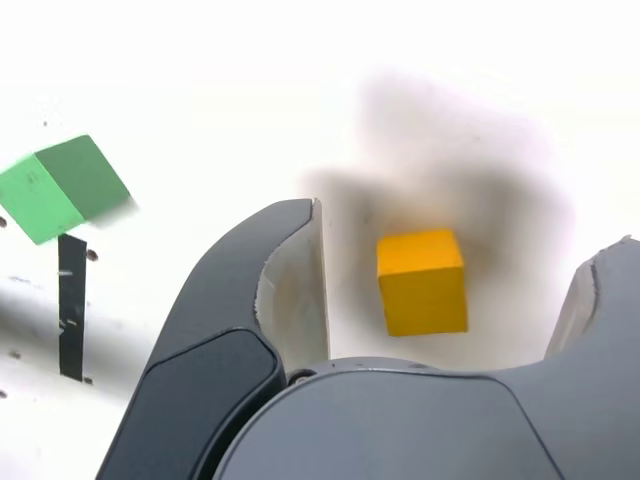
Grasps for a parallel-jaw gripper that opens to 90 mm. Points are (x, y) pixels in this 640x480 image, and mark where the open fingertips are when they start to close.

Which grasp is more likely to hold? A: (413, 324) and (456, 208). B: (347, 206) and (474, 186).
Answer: A

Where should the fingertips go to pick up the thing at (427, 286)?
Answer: [[362, 276], [479, 263]]

